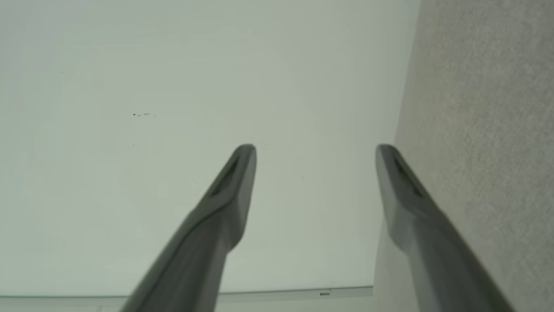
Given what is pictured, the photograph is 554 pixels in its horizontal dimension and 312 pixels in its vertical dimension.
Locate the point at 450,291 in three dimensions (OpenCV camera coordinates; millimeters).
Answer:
(34, 27, 60)

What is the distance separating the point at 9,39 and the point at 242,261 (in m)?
0.826

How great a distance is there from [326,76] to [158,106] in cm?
36.6

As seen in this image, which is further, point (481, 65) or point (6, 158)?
point (6, 158)

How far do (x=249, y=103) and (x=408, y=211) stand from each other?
2.040 ft

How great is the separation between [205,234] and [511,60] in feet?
0.644

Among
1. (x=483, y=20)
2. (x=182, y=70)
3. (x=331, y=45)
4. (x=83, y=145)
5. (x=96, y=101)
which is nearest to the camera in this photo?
(x=483, y=20)

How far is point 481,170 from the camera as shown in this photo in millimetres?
210

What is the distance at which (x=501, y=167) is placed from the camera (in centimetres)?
18.7

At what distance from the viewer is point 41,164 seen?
837 millimetres

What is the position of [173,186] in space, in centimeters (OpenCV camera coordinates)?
(-26.8, 7.6, 86.2)

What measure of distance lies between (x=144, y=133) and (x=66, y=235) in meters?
0.519

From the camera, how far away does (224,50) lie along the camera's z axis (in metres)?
0.607

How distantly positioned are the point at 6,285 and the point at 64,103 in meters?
0.939

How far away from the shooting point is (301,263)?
106.3cm

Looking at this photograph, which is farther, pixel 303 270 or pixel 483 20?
pixel 303 270

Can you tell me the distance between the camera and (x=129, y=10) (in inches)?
22.66

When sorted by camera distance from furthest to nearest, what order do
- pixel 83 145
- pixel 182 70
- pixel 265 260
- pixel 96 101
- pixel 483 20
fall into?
pixel 265 260, pixel 83 145, pixel 96 101, pixel 182 70, pixel 483 20

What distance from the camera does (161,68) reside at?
645 millimetres

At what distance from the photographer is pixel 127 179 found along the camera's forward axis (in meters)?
0.855

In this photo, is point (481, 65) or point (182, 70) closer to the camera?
point (481, 65)

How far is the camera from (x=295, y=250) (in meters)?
1.016

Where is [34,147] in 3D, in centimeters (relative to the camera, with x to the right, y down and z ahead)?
(-57.8, -2.0, 80.4)
